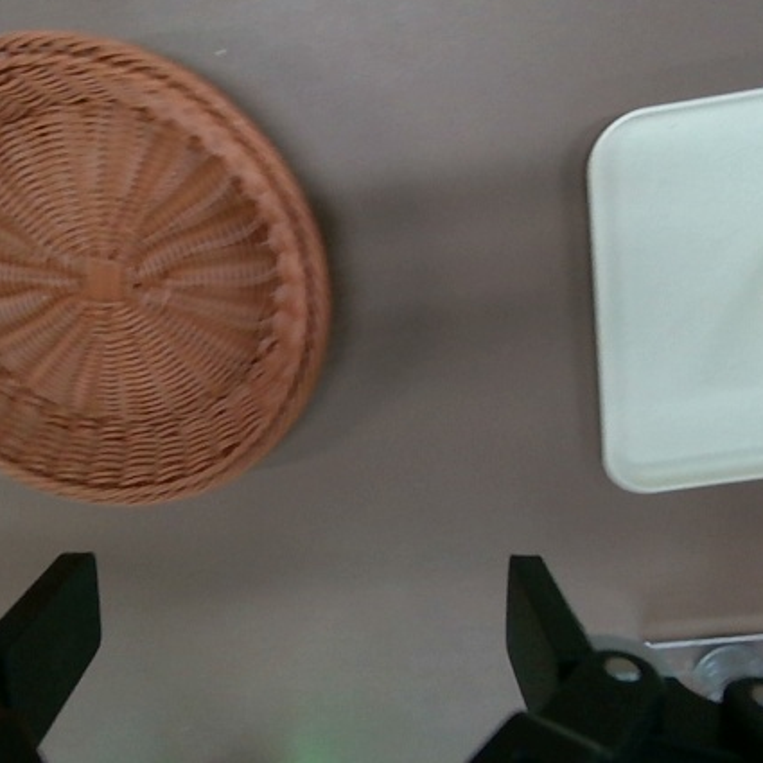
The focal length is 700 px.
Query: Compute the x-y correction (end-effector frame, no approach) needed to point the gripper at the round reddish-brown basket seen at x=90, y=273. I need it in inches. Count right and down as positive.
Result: (-6.4, -1.9)
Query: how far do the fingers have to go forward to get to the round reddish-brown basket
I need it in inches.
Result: 11.9
